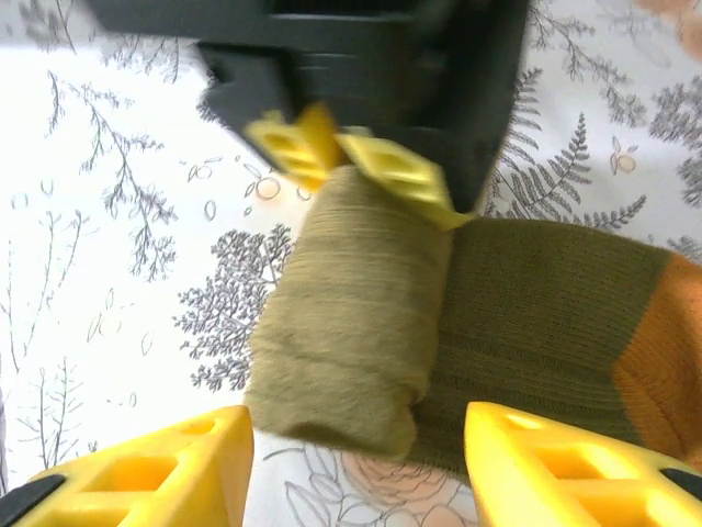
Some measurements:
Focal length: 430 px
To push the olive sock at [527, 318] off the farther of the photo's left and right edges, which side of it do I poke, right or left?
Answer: right
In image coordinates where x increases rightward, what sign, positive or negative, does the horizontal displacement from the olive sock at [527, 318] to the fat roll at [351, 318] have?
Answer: negative
